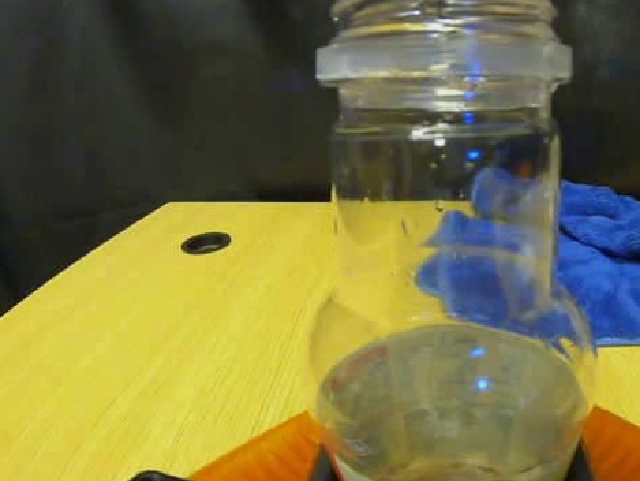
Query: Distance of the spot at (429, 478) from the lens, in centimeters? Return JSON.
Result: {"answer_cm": 7.8}
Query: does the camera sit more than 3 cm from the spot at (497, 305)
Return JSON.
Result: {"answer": true}
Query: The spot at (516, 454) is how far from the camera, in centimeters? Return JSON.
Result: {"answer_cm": 7.3}
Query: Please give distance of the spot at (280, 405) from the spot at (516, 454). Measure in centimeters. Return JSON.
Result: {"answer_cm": 17.2}
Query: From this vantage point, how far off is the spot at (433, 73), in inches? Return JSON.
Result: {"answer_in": 2.4}
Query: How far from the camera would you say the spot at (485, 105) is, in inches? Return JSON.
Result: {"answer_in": 2.4}
